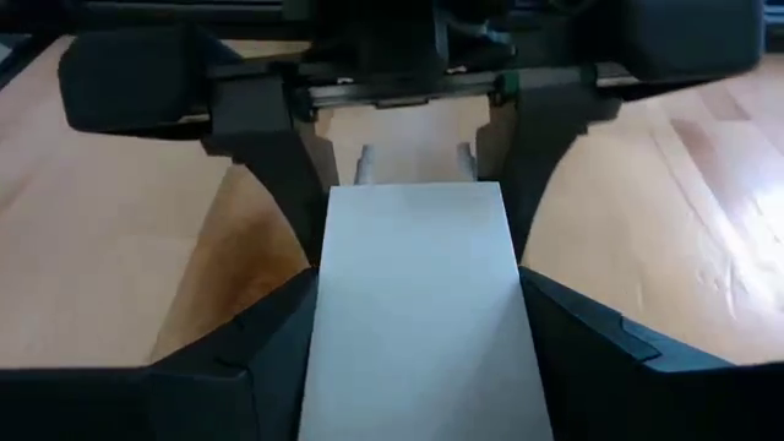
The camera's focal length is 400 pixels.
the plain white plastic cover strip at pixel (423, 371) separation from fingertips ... 3 cm
